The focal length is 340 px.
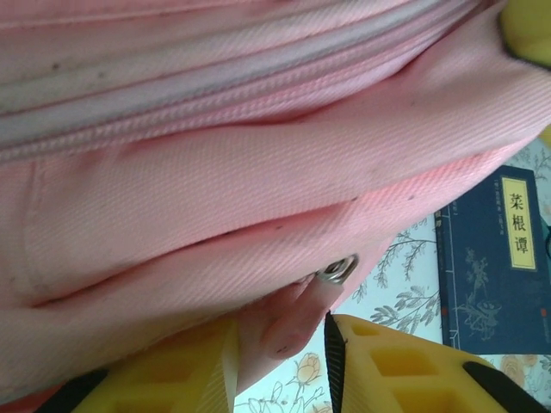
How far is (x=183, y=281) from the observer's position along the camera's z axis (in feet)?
0.203

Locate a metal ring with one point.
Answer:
(337, 269)

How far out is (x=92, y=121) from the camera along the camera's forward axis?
0.058 meters

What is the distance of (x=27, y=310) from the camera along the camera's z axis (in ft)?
0.199

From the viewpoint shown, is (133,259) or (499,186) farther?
(499,186)

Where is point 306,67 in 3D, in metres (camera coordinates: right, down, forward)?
(0.005, -0.025, 0.061)

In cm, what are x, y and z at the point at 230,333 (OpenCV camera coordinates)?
(-1.1, 3.0, 8.0)

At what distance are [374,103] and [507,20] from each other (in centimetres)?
3.2

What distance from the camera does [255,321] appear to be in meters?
0.091

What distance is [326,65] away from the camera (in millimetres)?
61

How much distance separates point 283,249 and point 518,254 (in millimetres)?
355

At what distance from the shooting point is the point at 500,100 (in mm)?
61

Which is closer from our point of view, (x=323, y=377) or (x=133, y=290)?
(x=133, y=290)

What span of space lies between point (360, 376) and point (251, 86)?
5.7 centimetres

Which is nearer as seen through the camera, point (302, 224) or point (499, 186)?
point (302, 224)

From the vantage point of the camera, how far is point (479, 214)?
1.048 feet

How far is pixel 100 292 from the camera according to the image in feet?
0.199
